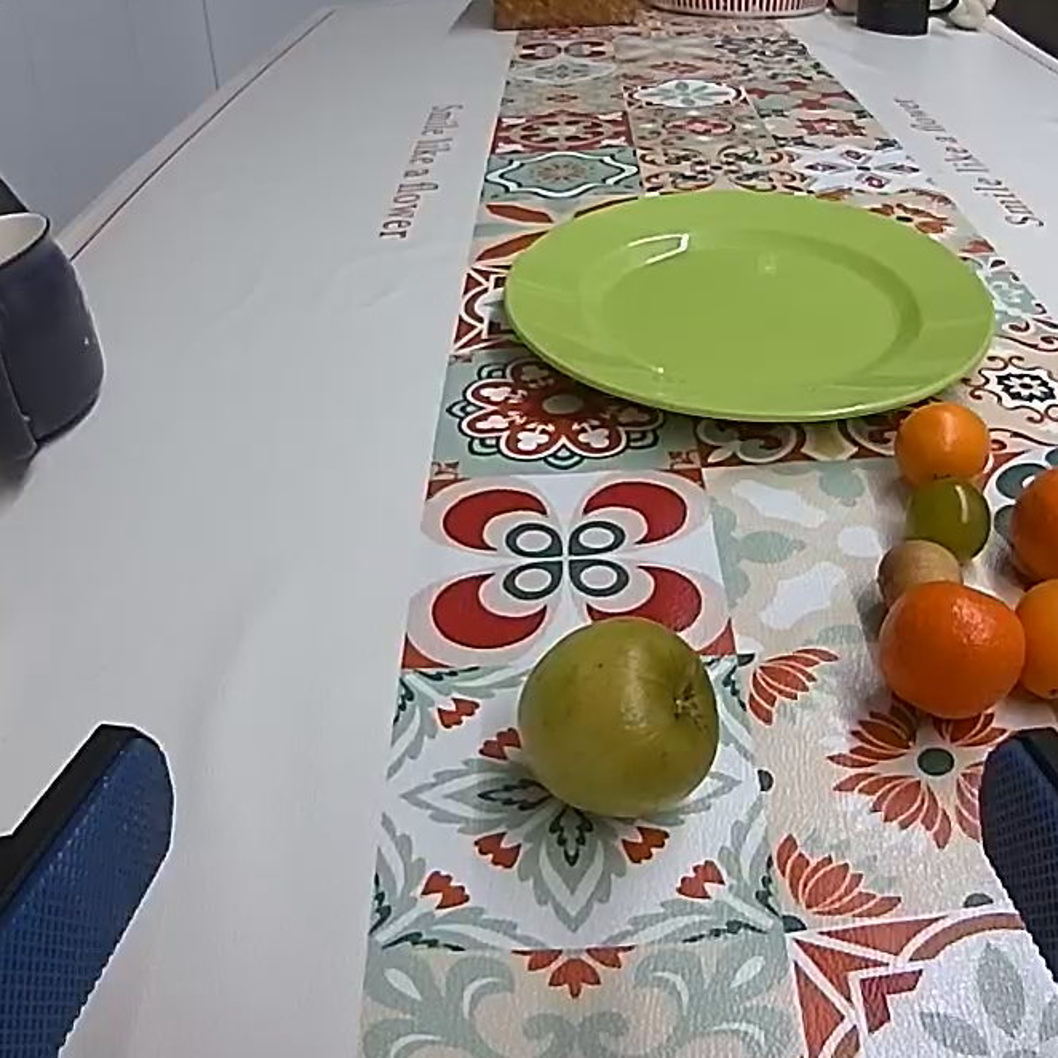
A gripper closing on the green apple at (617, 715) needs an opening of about 5 centimetres.
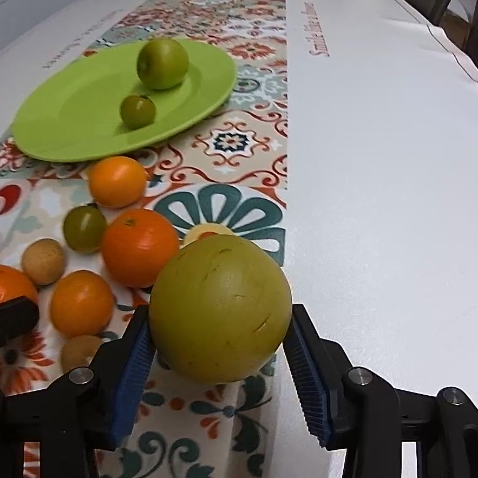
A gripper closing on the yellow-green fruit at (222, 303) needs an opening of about 5 centimetres.
